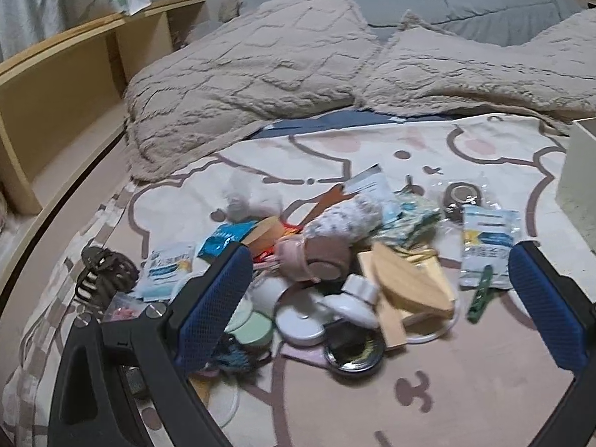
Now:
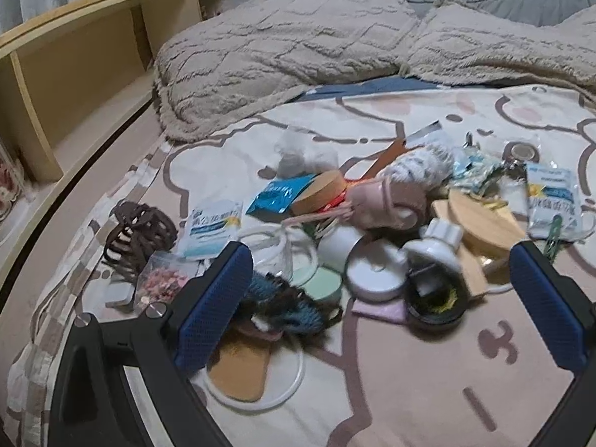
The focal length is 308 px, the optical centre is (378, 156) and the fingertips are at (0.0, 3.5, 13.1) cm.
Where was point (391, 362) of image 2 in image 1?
[313, 402]
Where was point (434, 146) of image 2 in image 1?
[360, 198]
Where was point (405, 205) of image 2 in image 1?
[324, 260]
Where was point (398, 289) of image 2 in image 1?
[320, 337]
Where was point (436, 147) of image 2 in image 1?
[361, 199]
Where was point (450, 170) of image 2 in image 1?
[377, 221]
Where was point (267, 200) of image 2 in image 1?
[214, 245]
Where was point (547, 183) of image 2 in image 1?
[484, 229]
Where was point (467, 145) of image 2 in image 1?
[406, 189]
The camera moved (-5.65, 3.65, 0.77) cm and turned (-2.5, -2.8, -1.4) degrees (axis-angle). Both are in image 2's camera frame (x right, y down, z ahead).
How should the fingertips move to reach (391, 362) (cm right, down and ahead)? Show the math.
Same point in image 1: (313, 402)
Lens distortion: too large to triangulate
Estimated depth ~ 18.4 cm
Right of the camera ~ 1.0 cm
Down from the camera ~ 14.7 cm
From the fingertips = (right, down, depth) - fingertips = (1.0, 14.7, 18.4) - (0.0, 3.5, 13.1) = (1.0, 11.2, 5.3) cm
If I closed now, would that point be between the fingertips? no
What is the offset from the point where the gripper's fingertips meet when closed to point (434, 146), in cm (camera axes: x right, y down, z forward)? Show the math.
Same point in image 1: (360, 198)
Lens distortion: small
Corrected for the turn = (360, 198) rotated by (2.5, 2.8, 1.4) degrees = (374, 184)
Parallax in x = 374 - 434 = -60 px
Pixels from centre = 374 - 378 = -4 px
Depth = (focal length * move right - pixels from centre * move ahead) / parallax = (308 * (-5.65) - (-4) * 0.77) / (-60) = (-1740.2 - (-3.08)) / (-60) = -1737.12 / (-60) = 29.0 cm
Right of the camera = (x - centre x) * depth / focal length = (434 - 378) * 29.0 / 308 = 5.3 cm
Down from the camera = (y - centre y) * depth / focal length = (146 - 156) * 29.0 / 308 = -0.9 cm
From the fingertips = (right, down, depth) - fingertips = (5.3, -0.9, 29.0) - (0.0, 3.5, 13.1) = (5.3, -4.4, 15.9) cm
If I closed now, would that point be between the fingertips? no
